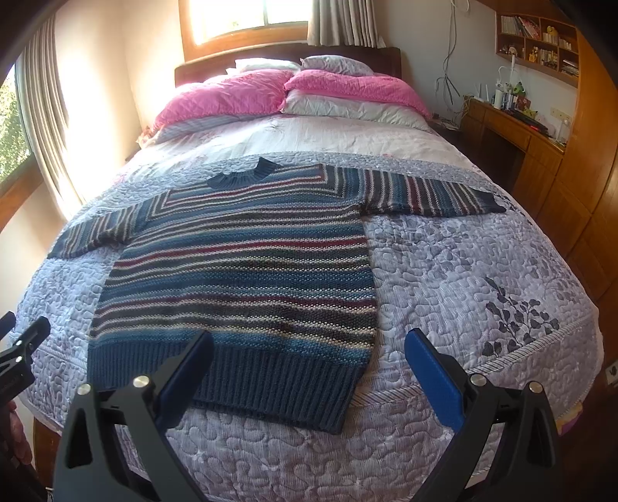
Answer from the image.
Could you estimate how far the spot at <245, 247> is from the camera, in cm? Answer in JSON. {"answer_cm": 38.2}
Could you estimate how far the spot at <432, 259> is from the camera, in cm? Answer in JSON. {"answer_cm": 36.4}
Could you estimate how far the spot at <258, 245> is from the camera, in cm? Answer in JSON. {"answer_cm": 38.0}
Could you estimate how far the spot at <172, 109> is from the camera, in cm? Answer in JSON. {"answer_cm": 84.3}
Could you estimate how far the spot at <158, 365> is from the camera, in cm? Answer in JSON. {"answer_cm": 25.1}
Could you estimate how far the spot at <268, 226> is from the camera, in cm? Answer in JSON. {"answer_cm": 42.1}
